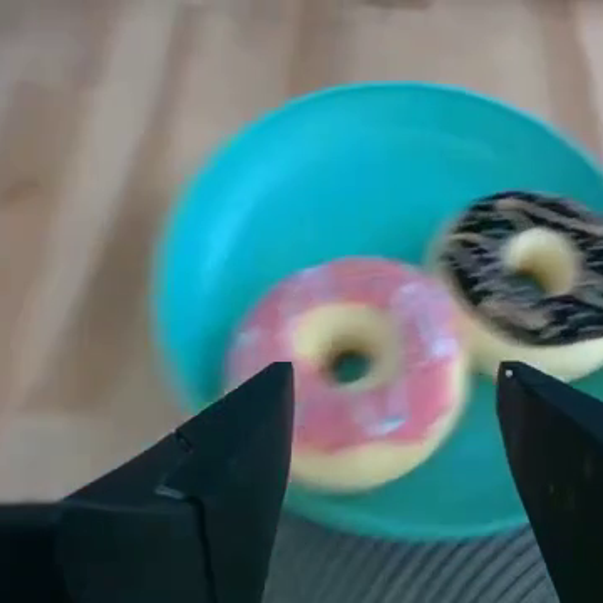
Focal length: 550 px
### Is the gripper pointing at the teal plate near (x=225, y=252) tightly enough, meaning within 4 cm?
No.

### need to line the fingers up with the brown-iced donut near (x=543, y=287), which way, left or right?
Right.

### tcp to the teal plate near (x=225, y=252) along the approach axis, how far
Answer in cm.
12.6 cm.

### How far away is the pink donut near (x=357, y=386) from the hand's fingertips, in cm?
6.7 cm.

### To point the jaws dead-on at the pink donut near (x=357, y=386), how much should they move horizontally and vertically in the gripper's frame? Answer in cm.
Left 1.0 cm; down 3.2 cm.

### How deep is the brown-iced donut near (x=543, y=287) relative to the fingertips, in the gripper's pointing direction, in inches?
3.9 in.

